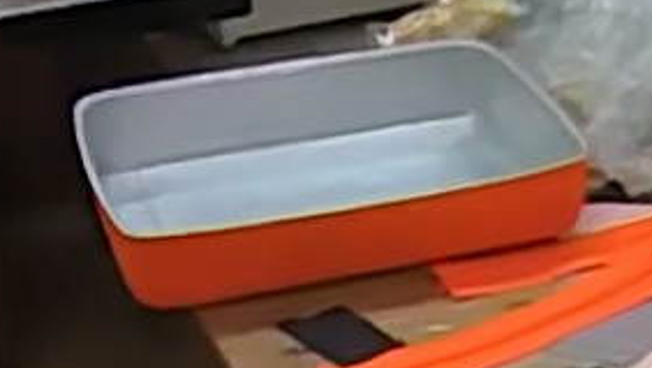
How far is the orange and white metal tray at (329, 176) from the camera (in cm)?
83.4
